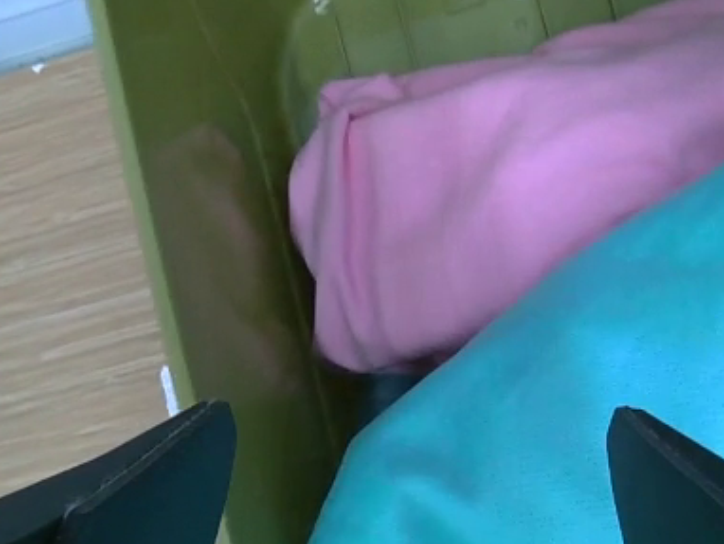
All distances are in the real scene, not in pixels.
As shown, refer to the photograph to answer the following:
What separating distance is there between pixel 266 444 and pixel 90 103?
25.3 cm

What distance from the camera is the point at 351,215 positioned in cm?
29.2

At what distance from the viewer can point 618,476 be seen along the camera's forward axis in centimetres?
13.8

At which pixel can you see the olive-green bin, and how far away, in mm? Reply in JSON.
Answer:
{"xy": [181, 220], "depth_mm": 235}

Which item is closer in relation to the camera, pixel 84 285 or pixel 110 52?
pixel 110 52

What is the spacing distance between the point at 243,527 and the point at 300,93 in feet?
0.735

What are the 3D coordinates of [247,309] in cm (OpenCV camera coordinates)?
(-4.0, 1.4, 26.6)

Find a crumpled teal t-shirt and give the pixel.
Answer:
[713,440]

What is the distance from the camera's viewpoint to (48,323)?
407 mm

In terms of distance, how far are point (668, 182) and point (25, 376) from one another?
335 mm

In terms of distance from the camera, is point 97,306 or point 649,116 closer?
point 649,116

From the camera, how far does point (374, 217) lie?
0.945 ft

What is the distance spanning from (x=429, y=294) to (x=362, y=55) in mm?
149

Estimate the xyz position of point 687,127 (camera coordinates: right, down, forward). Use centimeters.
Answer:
(11.1, -4.9, 24.8)

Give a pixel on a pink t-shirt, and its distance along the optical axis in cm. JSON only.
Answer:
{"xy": [579, 163], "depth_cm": 25.6}

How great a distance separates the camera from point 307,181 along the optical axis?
0.305 meters

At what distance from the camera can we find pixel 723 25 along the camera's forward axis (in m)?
0.276

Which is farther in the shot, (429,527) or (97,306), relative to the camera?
(97,306)

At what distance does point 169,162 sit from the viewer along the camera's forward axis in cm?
23.9

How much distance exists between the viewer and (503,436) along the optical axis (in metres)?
0.206
